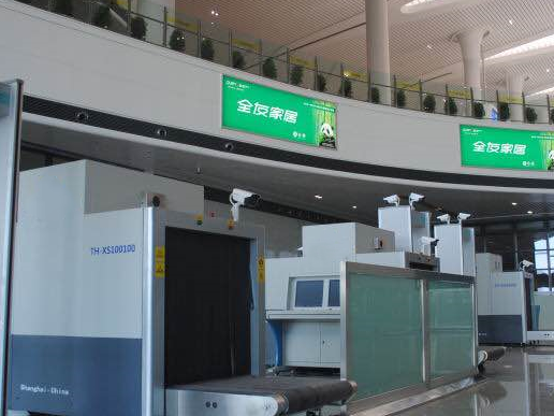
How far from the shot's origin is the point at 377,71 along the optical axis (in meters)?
20.6

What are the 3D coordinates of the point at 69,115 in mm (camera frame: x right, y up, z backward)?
(-3912, 1738, -12504)

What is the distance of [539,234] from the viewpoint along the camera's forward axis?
96.5ft

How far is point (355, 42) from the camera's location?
27.6 m

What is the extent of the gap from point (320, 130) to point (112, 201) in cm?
1220

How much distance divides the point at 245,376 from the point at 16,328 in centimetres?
213

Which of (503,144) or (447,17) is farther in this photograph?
(447,17)

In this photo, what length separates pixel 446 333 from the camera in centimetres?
853

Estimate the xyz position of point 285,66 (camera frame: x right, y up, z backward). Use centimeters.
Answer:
(21, 372, -1749)

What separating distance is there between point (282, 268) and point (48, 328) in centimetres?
436

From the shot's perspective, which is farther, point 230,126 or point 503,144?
point 503,144

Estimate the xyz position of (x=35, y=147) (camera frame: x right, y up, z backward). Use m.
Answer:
(-5.45, 1.36, -15.02)

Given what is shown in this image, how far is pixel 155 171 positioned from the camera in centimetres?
1727

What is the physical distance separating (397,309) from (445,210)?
19.0 m

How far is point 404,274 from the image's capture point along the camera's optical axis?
24.2 ft

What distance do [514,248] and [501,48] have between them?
28.8 feet

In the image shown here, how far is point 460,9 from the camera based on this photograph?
24710 mm

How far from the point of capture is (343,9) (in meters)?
24.9

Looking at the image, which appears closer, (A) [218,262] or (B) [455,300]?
(A) [218,262]

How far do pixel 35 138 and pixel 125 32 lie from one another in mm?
2873

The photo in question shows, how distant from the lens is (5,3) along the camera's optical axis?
11.8 meters

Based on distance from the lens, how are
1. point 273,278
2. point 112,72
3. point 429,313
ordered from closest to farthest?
1. point 429,313
2. point 273,278
3. point 112,72

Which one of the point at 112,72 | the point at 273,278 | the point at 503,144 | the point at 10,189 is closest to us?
the point at 10,189
